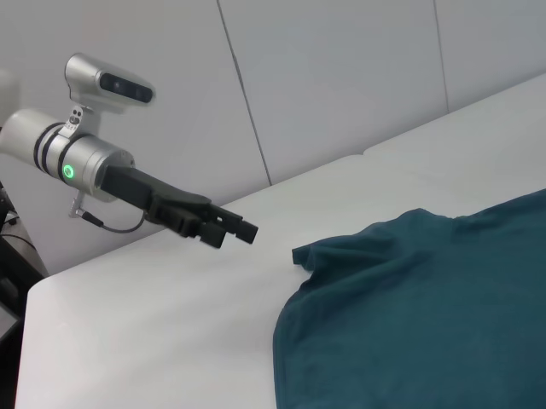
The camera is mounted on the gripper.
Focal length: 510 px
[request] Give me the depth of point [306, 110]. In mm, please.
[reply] Maybe 951 mm.
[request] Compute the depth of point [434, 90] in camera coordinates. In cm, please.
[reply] 103.8 cm.
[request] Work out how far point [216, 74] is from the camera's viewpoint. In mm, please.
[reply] Its depth is about 868 mm.
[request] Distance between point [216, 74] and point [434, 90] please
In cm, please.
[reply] Looks like 45.0 cm.
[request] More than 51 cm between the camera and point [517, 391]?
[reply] no
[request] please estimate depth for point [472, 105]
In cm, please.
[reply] 106.5 cm.
